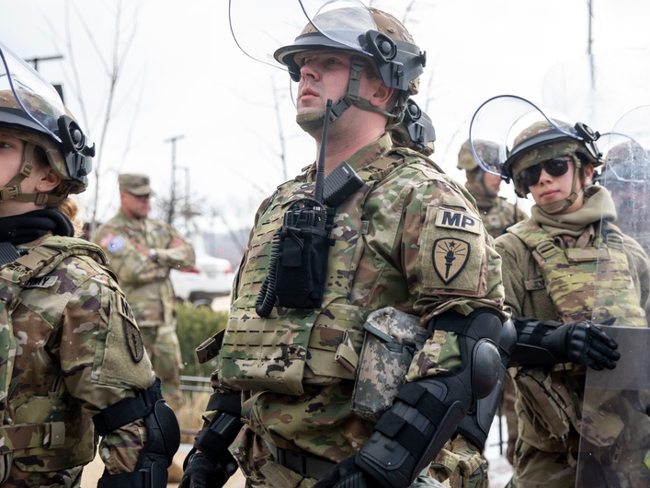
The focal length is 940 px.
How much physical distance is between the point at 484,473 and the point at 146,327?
6.17 metres

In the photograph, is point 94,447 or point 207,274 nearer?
point 94,447

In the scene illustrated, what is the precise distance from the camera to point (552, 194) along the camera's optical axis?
4.61 m

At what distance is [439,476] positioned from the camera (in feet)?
11.6

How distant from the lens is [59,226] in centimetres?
331

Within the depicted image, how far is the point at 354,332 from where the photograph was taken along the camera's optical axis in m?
2.94

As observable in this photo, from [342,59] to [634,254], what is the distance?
1.56 meters

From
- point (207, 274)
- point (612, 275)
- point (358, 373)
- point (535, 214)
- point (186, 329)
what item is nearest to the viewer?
point (358, 373)

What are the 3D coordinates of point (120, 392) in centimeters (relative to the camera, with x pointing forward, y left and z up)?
(292, 64, -46)

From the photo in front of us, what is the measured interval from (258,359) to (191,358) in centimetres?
960

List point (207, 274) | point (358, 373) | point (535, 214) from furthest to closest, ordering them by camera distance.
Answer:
point (207, 274) → point (535, 214) → point (358, 373)

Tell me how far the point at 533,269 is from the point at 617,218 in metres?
0.70

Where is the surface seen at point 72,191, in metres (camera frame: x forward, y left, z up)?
(3.39, 0.92, 0.19)

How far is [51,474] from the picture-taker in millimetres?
2990

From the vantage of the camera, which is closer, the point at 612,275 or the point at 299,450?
the point at 299,450

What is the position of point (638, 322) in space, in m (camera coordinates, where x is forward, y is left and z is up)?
(3.86, -1.28, -0.32)

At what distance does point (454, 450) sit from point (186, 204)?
27628mm

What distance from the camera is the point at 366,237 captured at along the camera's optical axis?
3.07m

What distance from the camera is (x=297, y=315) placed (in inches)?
119

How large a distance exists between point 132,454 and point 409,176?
4.18 feet

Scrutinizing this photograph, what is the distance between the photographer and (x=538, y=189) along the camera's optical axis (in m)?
4.64

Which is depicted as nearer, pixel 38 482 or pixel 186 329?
pixel 38 482

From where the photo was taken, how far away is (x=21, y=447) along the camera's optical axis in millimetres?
2898
